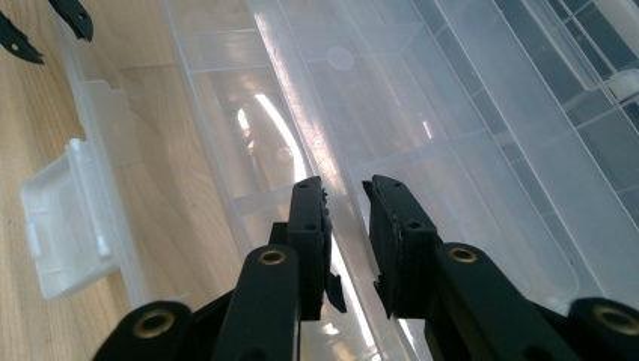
Which sits closer to the camera, point [100, 200] or point [15, 125], in this frame? Answer: The closer one is point [100, 200].
the depth at point [229, 86]? Answer: Estimated at 30.9 cm.
Does point [213, 33] fall at a range of less than 10 cm from the camera? Reply YES or NO. Answer: NO
Which is further into the scene, point [67, 245] or point [174, 297]? Answer: Point [174, 297], it's more distant.
In this picture, how far from the camera is point [145, 253]? Answer: Point [145, 253] sits about 23.9 cm away.
From point [229, 86], how far is point [15, 125]? Answer: I get 16.3 cm.
Now find how far point [213, 33] is from point [100, 200]. Answer: Roughly 23.3 cm in a straight line.
dist point [174, 297] to point [67, 245]? Answer: Around 8.4 cm.
